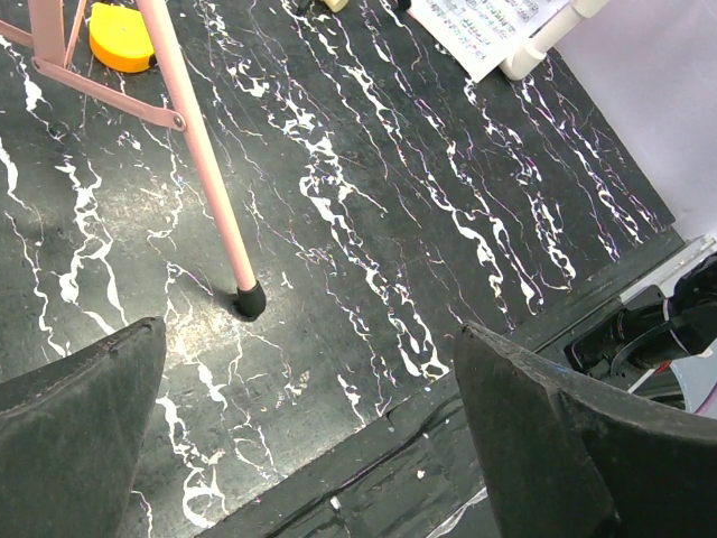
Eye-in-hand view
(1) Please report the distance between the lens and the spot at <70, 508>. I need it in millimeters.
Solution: Roughly 89 mm from the viewpoint.
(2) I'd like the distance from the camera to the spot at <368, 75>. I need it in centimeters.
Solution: 54.2 cm or so.
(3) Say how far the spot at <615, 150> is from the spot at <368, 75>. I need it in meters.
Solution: roughly 0.404 m
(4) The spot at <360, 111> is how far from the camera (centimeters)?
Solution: 51.3 cm from the camera.
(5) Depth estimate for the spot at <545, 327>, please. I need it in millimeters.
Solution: Roughly 518 mm from the viewpoint.
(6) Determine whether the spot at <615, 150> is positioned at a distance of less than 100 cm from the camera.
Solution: yep
